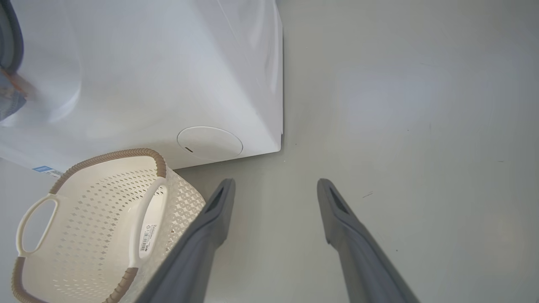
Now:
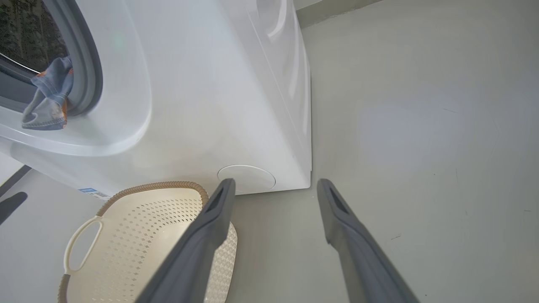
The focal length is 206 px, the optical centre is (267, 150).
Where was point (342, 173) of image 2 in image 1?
[315, 135]
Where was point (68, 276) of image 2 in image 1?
[22, 258]
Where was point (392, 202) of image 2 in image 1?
[364, 161]
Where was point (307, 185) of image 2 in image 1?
[277, 148]
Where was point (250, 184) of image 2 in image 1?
[216, 150]
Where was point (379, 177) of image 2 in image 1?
[352, 136]
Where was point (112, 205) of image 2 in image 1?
[66, 181]
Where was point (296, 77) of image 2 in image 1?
[262, 29]
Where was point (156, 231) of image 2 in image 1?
[122, 208]
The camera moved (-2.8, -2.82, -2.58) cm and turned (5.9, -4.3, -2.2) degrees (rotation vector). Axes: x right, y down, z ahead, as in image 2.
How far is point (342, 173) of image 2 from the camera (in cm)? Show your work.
Match in image 1: (315, 135)
Lens distortion: small
Without the rotation = (315, 135) rotated by (-5.9, 4.3, 2.2) degrees = (332, 158)
Parallax in y = 158 - 173 = -15 px
Pixels from centre = 158 - 150 = 8 px
Depth = (focal length * move down - pixels from centre * move ahead) / parallax = (206 * (-2.82) - 8 * (-2.58)) / (-15) = (-580.92 - (-20.64)) / (-15) = -560.28 / (-15) = 37.4 cm
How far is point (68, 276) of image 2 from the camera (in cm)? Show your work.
Match in image 1: (22, 258)
Lens distortion: too large to triangulate
Depth by eye ~ 32.8 cm
